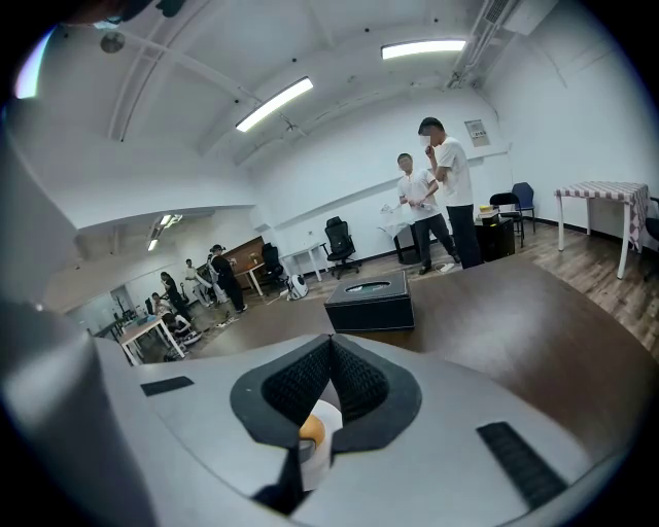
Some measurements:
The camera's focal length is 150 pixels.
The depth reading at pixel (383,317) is 1 ft.
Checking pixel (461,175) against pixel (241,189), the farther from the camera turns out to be pixel (241,189).
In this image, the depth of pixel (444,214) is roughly 10 ft.
